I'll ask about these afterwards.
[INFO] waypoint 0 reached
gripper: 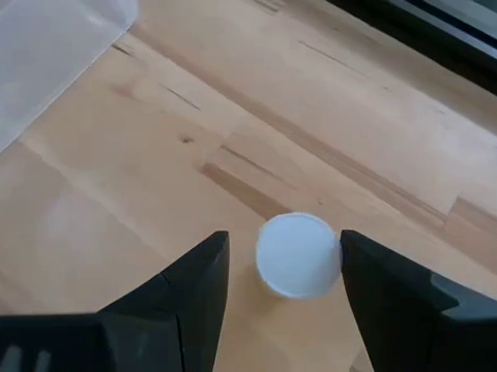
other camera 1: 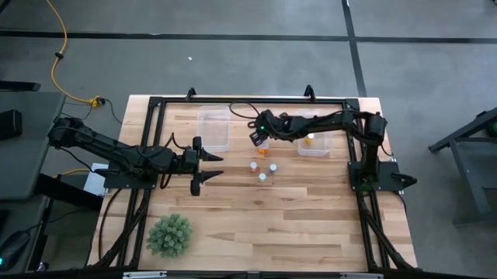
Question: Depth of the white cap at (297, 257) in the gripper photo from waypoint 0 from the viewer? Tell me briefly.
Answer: 97 mm, roughly.

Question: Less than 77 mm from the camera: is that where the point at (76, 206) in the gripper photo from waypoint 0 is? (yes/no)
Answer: No.

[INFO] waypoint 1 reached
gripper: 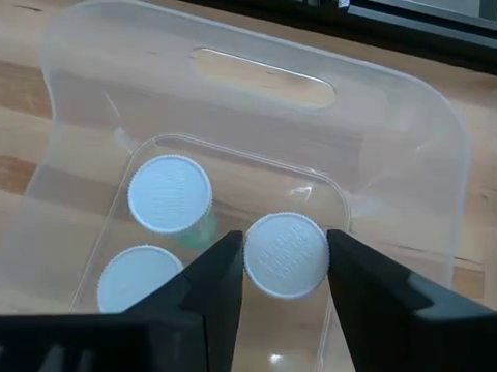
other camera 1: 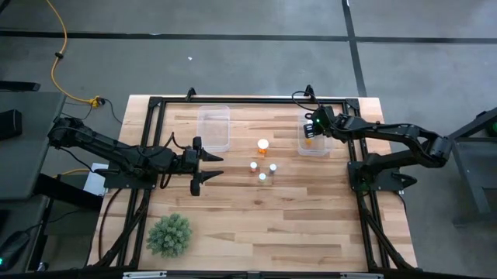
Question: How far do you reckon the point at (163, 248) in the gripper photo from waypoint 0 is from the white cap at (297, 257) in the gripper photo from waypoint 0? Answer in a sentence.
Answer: My estimate is 81 mm.

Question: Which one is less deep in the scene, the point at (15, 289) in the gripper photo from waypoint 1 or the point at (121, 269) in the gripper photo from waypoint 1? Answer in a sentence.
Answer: It's the point at (121, 269) in the gripper photo from waypoint 1.

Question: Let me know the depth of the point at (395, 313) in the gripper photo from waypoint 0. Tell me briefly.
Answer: Depth: 70 mm.

